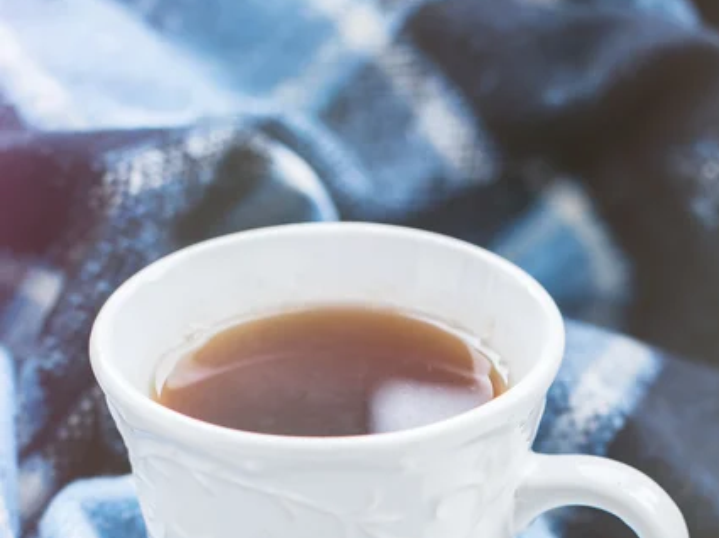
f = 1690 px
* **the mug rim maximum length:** 3.5 in
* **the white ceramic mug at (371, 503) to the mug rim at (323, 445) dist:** 0.6 in
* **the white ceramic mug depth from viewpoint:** 12.2 in
